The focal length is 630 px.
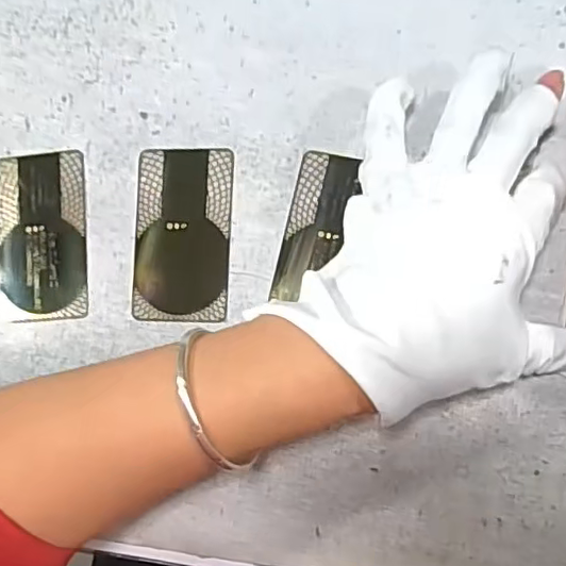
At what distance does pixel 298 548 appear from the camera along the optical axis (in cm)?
28.7

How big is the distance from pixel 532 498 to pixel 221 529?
0.480 feet

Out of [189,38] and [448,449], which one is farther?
[189,38]

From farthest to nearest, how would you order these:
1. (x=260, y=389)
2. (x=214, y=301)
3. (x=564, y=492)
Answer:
(x=214, y=301) > (x=564, y=492) > (x=260, y=389)

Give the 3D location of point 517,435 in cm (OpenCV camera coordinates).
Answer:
(10.7, 7.1, 27.8)

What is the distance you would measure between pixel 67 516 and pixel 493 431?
7.33 inches

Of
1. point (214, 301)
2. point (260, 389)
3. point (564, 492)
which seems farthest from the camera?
point (214, 301)

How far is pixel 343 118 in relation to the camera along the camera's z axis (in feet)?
1.057

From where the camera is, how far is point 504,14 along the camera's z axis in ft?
1.043

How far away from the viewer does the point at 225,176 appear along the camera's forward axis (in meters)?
0.327

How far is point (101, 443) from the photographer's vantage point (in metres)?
0.228

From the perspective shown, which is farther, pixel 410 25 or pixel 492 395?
pixel 410 25

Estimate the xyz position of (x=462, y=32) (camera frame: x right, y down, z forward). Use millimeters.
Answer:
(86, -115, 320)

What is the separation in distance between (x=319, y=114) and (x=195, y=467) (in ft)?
0.595

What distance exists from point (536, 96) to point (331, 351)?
0.145m

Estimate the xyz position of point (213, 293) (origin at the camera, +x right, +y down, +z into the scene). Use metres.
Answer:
(-0.034, 0.008, 0.315)

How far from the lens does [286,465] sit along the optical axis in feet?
0.964

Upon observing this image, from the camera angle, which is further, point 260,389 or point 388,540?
point 388,540

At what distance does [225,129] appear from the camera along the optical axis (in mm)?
332

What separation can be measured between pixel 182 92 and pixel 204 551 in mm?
229

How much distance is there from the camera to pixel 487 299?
23.7cm

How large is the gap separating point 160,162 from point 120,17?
7.9cm

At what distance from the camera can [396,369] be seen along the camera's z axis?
22.9cm
